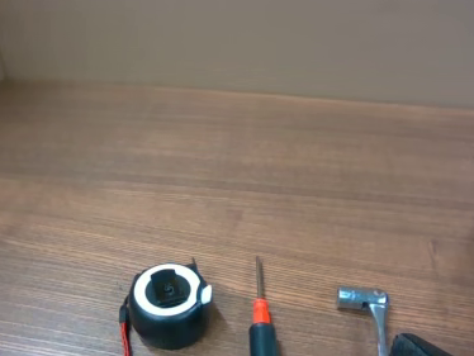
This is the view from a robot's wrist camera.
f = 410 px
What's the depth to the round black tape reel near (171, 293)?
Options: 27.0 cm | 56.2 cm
27.0 cm
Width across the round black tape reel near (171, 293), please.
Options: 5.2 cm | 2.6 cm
5.2 cm
